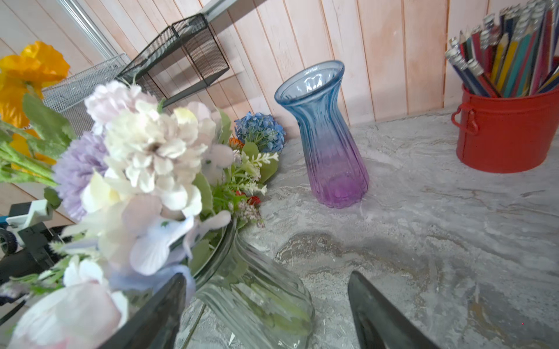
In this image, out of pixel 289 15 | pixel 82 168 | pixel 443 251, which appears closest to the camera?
pixel 82 168

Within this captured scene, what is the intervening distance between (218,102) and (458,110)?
629mm

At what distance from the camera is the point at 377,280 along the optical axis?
0.26 metres

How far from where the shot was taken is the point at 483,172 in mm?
294

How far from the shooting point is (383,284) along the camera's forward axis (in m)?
0.26

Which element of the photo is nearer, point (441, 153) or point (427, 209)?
point (427, 209)

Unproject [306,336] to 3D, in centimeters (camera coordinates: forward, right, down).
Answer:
(23.8, 5.0, 18.9)

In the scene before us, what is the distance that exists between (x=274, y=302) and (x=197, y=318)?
0.732 ft

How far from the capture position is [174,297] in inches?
3.07

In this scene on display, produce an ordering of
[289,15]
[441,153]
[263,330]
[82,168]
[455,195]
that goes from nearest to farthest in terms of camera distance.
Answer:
[82,168] < [263,330] < [455,195] < [441,153] < [289,15]

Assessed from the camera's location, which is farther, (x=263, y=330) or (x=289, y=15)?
(x=289, y=15)

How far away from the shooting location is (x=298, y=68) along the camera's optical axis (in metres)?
0.52

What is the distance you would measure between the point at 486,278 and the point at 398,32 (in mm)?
418

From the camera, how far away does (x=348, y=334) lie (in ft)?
0.79

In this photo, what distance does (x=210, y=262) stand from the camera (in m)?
0.13

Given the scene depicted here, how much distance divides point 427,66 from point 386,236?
14.18 inches

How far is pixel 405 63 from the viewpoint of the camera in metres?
0.42

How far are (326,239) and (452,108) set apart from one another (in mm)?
371

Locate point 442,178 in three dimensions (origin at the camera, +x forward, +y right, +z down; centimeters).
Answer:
(31.7, 28.9, 1.1)

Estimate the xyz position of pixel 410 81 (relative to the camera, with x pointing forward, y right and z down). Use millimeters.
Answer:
(440, 327, -190)

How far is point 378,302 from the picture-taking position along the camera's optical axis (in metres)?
0.07

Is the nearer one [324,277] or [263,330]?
[263,330]

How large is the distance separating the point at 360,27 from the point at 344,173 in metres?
0.32
